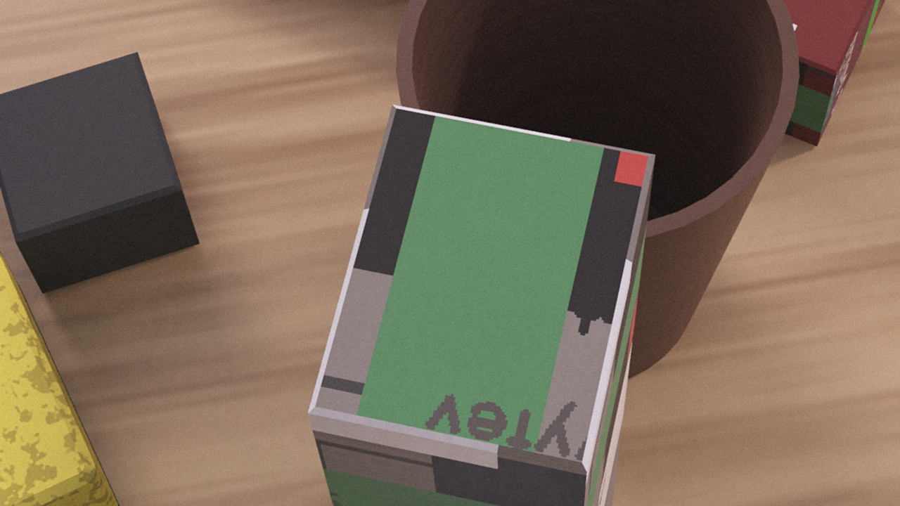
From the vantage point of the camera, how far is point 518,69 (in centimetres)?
44.9

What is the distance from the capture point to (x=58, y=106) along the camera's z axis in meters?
0.476

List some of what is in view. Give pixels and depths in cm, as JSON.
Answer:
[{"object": "block", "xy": [90, 174], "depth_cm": 46.9}]

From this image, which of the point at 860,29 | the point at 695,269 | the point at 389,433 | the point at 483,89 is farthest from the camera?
the point at 860,29

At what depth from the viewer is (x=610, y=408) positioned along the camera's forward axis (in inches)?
11.90

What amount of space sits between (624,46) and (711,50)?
0.95 inches

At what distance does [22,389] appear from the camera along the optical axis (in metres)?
0.442

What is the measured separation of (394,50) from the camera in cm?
51.5

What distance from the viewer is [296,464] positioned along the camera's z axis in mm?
472

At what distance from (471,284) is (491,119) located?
18.7 cm

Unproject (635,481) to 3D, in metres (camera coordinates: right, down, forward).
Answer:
(0.041, 0.050, 0.468)

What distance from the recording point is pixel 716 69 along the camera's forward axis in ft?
1.416

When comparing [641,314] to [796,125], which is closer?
[641,314]

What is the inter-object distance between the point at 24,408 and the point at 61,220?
4.6 centimetres

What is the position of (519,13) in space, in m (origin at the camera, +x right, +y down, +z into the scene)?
(0.014, -0.049, 0.433)

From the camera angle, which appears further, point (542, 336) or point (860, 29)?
point (860, 29)

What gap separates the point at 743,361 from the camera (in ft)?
1.572
